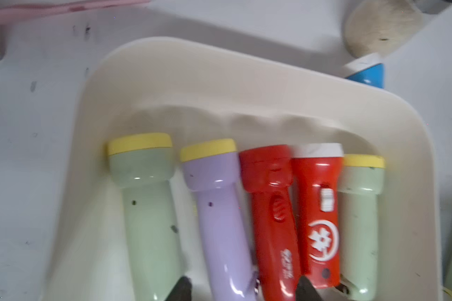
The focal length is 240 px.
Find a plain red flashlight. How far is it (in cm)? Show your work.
Location: (270, 227)
Opposite edges: (253, 230), (295, 226)
Apparent size = √((295 - 253)² + (230 - 226)²) = 42 px
Real size ≈ 3.4 cm
Depth = focal length × real size / apparent size = 240 × 3.4 / 42 = 19.4 cm
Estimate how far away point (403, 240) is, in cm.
19.8
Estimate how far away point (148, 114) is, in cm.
20.6
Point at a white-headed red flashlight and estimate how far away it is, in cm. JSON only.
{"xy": [318, 224], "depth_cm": 19.7}
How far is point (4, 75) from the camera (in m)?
0.187
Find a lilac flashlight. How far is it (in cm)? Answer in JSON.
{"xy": [223, 231], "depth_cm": 17.6}
